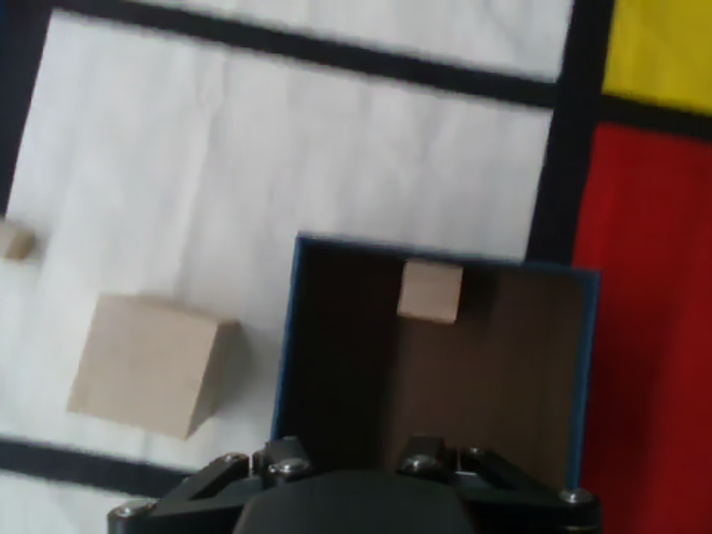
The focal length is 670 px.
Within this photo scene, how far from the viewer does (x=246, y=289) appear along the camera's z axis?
1.256 ft

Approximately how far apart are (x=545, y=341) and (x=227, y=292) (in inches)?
7.21

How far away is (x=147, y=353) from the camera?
0.323 metres

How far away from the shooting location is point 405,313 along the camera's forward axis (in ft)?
1.161

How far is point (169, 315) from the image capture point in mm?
325

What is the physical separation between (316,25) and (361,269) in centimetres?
14.4

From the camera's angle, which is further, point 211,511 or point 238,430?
point 238,430

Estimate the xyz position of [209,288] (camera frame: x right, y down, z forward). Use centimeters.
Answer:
(-8.3, 1.2, 38.2)

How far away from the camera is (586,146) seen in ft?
1.283

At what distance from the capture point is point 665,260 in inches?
15.31

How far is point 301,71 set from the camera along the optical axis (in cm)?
38.9

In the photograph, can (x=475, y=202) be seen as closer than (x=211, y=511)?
No

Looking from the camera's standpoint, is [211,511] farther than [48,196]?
No

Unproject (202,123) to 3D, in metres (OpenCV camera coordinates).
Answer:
(-0.088, -0.082, 0.386)

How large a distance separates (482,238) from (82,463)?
0.258 meters

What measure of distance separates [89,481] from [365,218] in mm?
212

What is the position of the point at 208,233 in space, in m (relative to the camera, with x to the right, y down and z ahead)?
(-0.084, -0.019, 0.384)

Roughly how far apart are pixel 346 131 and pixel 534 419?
0.646ft

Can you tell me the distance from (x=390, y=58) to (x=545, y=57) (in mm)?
91

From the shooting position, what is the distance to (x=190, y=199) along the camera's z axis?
384mm

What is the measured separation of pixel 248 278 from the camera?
38.3 cm
